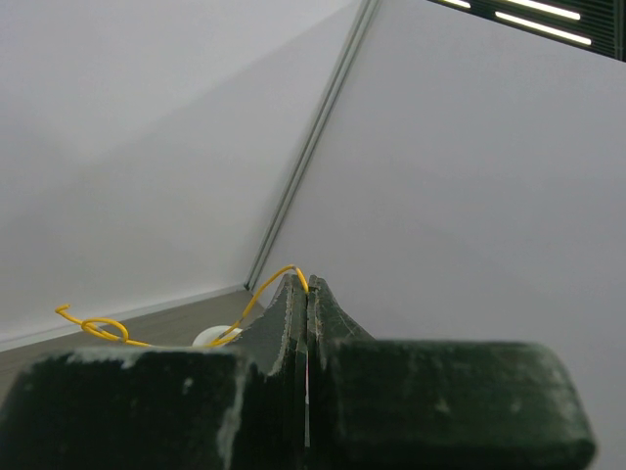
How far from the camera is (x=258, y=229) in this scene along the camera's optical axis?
3.808 ft

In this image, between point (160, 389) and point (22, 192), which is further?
point (22, 192)

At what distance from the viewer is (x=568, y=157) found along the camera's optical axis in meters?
0.706

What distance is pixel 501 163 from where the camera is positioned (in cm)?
77.9

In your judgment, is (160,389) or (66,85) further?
(66,85)

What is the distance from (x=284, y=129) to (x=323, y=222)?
0.272m

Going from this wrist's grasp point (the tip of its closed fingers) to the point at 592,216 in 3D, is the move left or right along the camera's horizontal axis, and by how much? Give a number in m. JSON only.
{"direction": "right", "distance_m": 0.509}

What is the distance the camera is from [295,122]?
101.2 centimetres

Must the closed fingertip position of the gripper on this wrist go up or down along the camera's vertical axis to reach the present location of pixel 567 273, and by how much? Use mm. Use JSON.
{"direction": "down", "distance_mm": 51}

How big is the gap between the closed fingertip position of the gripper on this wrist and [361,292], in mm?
887

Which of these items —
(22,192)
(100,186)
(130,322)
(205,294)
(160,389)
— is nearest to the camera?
(160,389)

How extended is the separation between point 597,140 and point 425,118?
33.1 centimetres

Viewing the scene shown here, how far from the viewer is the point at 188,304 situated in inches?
41.95

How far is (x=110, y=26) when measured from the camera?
1.915ft

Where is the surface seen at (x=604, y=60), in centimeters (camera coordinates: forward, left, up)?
(66.6, -51.0, 31.0)

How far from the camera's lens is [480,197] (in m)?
0.810

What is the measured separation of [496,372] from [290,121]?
3.314ft

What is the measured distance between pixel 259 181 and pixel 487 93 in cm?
58.4

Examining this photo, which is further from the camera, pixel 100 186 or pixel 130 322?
pixel 130 322

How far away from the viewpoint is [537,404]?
0.031 meters

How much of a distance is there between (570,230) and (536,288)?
128 millimetres

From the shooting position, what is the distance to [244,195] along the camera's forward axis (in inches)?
40.40

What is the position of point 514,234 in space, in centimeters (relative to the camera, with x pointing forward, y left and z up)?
(77.5, -40.6, 0.5)

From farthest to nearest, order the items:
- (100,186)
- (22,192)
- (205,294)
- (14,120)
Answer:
(205,294) > (100,186) > (22,192) > (14,120)

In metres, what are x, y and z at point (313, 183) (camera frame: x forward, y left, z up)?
(1.092, 0.001, 0.152)

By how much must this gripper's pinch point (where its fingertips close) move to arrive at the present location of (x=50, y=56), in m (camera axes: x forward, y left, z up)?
(0.401, 0.379, 0.280)

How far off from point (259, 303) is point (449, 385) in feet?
3.998
